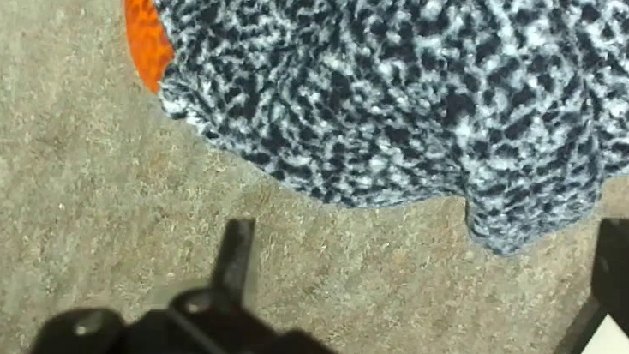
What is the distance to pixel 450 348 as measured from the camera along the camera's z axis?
1.635 metres

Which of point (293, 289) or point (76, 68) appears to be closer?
point (76, 68)

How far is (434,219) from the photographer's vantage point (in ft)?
4.877

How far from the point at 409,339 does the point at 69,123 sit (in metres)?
1.009

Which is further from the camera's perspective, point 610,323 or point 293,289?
point 293,289

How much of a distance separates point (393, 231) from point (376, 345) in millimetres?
343

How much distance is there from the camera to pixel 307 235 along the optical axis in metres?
1.550

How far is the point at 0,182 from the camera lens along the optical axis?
1600 mm

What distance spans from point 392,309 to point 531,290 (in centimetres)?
34.1

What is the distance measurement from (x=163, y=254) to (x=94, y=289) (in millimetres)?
246

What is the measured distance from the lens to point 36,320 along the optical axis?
1.789m

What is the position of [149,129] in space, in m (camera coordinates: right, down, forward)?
(-0.392, -0.112, 1.482)

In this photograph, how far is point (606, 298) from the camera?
15.6cm

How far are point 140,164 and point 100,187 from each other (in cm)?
13.4

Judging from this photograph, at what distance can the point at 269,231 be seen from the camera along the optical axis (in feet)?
5.117

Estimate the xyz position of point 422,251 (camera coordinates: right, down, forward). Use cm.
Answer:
(25.9, 17.9, 152.7)

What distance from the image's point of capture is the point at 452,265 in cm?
153.2

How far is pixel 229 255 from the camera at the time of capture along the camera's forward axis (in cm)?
13.5

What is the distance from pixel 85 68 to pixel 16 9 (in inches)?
7.67

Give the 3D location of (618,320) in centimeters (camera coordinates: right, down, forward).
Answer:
(7.2, 3.4, 15.1)
